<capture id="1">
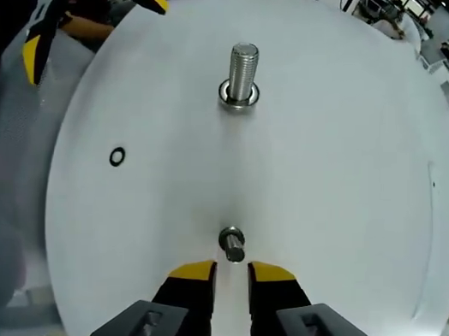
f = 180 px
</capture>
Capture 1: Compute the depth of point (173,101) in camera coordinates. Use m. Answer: approx. 0.165 m
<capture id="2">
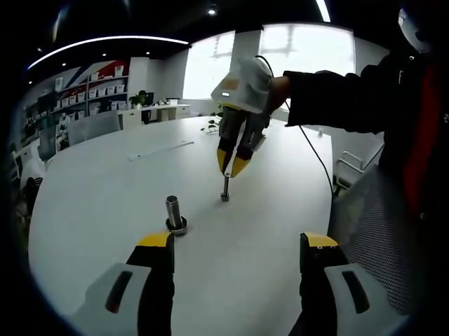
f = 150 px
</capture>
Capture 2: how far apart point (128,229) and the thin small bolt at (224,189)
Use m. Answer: approx. 0.203 m
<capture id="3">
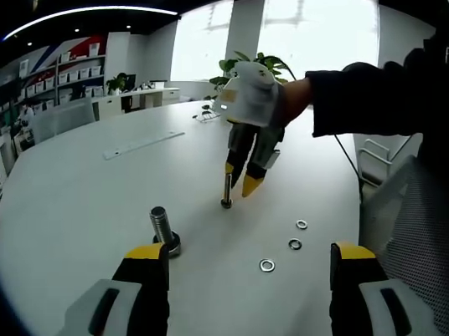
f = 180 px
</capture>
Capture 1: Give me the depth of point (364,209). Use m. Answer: approx. 0.141 m
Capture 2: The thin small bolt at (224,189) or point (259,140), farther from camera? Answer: the thin small bolt at (224,189)
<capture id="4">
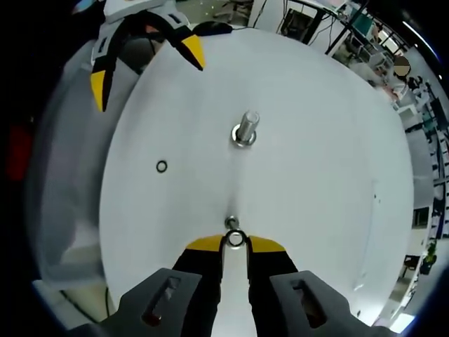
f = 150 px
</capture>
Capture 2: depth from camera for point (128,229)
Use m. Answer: approx. 0.194 m
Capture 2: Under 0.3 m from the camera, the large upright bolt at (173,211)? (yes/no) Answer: yes
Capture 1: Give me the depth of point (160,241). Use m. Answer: approx. 0.132 m
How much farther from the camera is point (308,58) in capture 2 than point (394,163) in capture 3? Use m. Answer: 0.801 m
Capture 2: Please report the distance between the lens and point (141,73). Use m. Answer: approx. 3.570 m
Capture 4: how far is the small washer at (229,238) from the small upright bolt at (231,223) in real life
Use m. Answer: approx. 0.067 m
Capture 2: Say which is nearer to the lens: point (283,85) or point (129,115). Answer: point (283,85)
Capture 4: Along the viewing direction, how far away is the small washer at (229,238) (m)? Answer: approx. 0.122 m
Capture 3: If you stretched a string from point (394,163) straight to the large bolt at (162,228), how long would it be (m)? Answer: approx. 1.474 m
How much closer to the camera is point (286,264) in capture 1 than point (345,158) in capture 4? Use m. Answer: 0.107 m
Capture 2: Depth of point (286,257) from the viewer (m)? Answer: approx. 0.191 m
